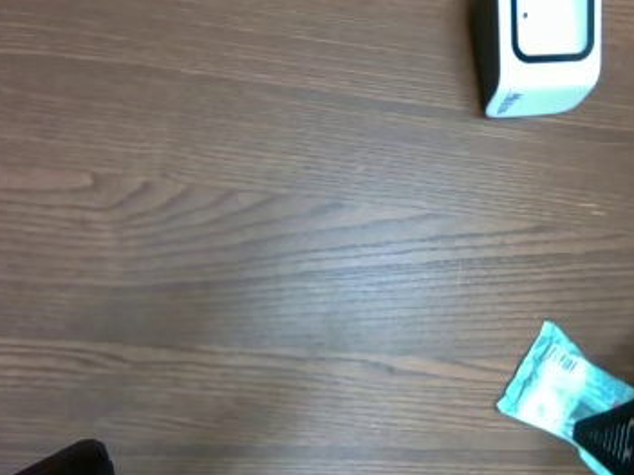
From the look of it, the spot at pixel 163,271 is 18.2 inches from the camera.
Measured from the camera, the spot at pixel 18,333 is 17.7 inches away.
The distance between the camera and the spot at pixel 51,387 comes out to 17.5 inches.
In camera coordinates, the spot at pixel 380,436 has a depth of 17.9 inches.
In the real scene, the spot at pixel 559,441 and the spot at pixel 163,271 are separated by 13.7 inches, point to point.
